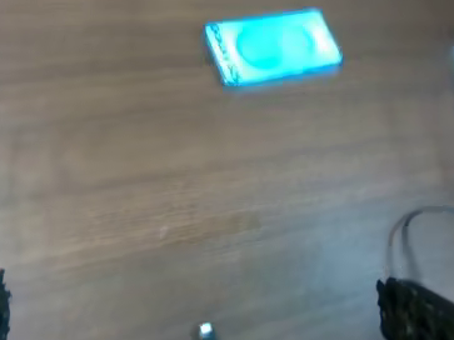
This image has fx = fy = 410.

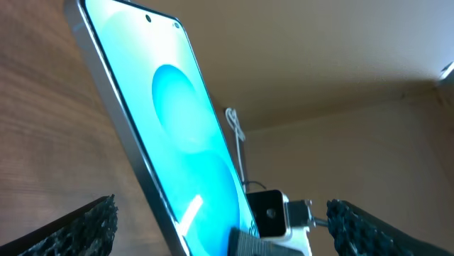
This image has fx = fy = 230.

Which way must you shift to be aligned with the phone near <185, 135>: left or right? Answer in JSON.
{"value": "left"}

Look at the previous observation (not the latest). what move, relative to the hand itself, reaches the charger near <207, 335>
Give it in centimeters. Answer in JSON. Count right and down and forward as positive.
{"right_cm": 0.3, "down_cm": 18.0, "forward_cm": 13.7}

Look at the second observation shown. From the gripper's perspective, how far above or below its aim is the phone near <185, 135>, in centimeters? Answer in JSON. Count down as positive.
{"down_cm": -2.3}

